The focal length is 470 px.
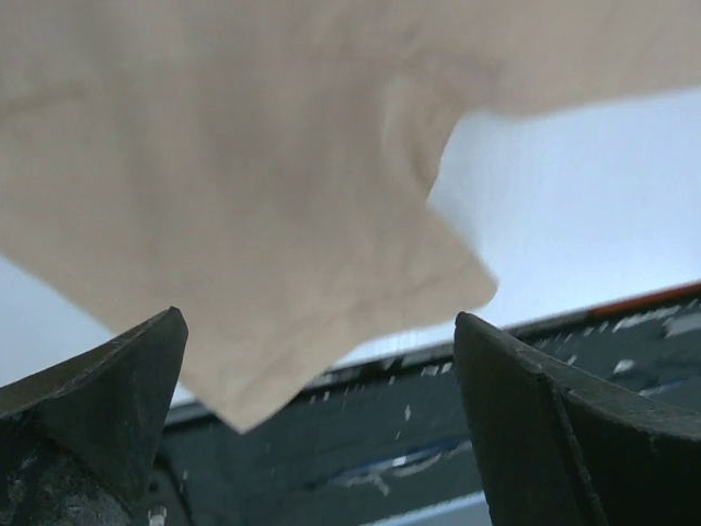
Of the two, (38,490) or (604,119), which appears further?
(604,119)

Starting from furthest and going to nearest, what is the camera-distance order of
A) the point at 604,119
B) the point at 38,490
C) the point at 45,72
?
the point at 604,119 → the point at 45,72 → the point at 38,490

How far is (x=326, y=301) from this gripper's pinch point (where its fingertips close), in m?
0.08

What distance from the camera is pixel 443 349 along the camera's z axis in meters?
0.27

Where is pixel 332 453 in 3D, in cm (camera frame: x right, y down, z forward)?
(-1.1, 11.2, 27.7)

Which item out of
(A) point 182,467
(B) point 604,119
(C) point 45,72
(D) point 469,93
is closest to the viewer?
(C) point 45,72

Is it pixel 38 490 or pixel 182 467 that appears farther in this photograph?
pixel 182 467

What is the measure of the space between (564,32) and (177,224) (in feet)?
0.59

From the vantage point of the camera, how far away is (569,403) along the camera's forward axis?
0.08 m

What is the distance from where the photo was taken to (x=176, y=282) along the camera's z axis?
20.7 cm

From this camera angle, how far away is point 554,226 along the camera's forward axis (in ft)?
0.81

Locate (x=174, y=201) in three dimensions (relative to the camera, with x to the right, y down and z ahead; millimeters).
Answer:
(-73, -25, 191)

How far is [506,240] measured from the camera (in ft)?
0.80

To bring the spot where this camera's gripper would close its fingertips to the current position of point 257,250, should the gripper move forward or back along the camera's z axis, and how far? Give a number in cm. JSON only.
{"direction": "forward", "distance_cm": 6.1}

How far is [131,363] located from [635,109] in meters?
0.24

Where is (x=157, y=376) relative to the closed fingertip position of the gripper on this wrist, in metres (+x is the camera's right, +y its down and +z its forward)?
(-0.040, 0.011, -0.029)

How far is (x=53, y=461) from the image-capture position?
7.3 cm

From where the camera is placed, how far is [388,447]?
287 millimetres

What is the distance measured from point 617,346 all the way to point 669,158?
11.7cm

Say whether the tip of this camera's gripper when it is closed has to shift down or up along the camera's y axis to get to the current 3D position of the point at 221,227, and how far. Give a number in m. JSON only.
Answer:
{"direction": "up", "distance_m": 0.034}

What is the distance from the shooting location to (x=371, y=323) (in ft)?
0.80

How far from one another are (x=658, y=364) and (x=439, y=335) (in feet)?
0.53

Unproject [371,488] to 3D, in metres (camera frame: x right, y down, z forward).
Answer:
(0.013, 0.142, 0.297)

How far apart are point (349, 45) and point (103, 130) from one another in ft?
0.33

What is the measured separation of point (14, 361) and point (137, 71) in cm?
14.2

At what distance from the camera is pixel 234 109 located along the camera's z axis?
18.1 cm

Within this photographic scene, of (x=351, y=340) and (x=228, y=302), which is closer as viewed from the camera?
(x=228, y=302)
